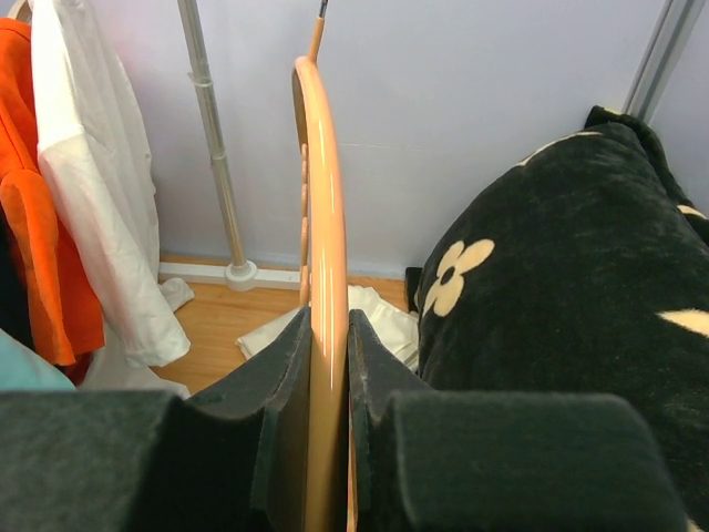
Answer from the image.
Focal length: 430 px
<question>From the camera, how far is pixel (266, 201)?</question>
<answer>78.1 cm</answer>
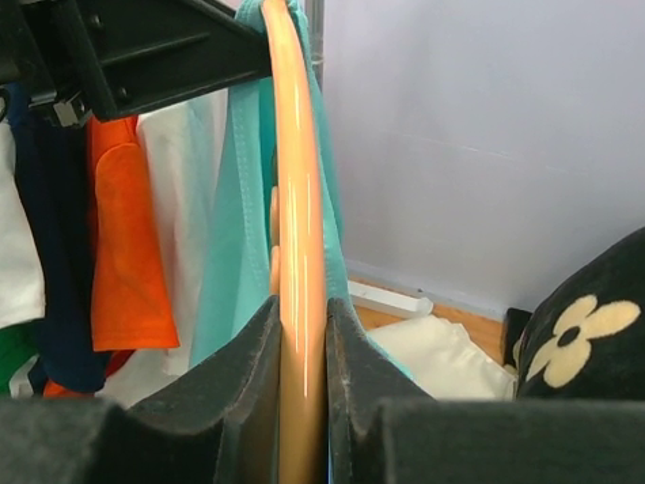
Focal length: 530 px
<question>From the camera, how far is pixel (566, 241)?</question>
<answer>70.8 cm</answer>
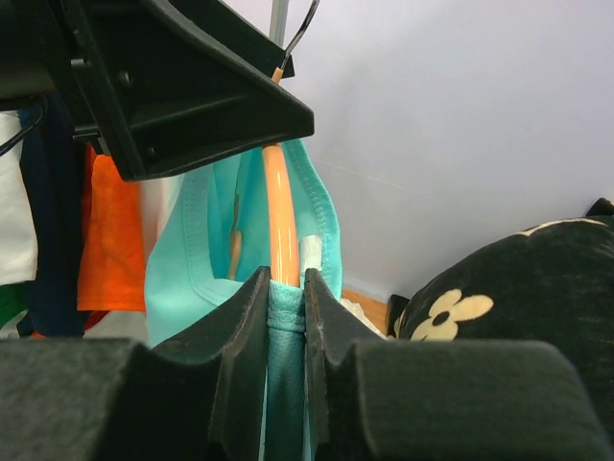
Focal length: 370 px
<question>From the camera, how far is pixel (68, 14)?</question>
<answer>12.8 cm</answer>
